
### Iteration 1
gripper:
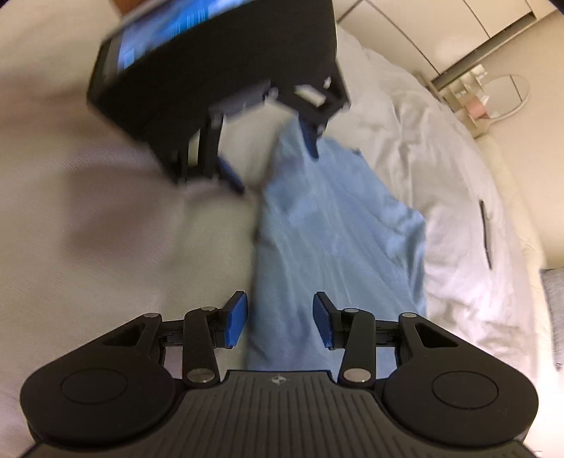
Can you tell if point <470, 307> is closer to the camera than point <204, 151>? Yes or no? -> no
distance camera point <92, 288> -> ~0.117 meters
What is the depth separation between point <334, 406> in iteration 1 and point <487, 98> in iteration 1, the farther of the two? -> ~1.012 meters

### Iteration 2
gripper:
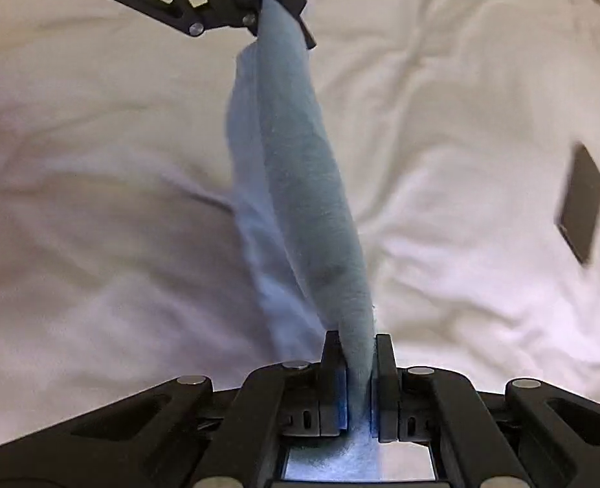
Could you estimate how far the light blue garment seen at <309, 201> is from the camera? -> ~0.139 meters
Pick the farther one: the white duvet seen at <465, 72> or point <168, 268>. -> the white duvet seen at <465, 72>
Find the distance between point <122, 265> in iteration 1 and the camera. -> ~0.136 meters
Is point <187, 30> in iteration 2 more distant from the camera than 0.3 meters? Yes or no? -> no
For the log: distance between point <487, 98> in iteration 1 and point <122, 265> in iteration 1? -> ~1.852 meters
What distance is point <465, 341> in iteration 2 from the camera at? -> ~0.422 meters
